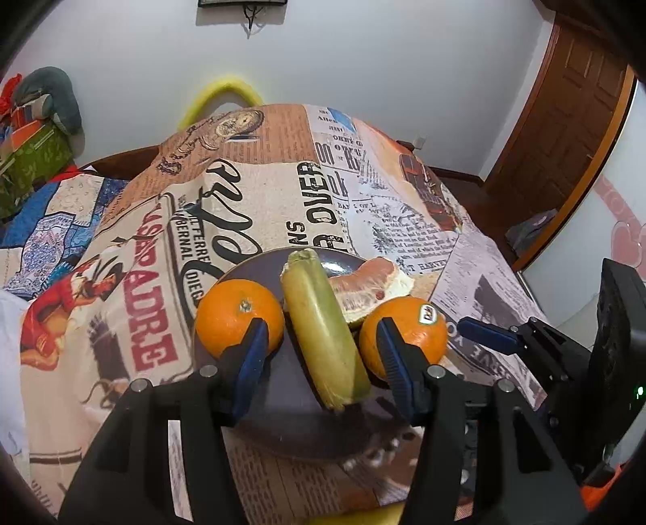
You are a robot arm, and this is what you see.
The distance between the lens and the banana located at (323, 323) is 0.154 meters.
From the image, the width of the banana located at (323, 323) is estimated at 0.034 meters.
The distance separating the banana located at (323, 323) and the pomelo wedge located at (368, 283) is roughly 0.075 meters.
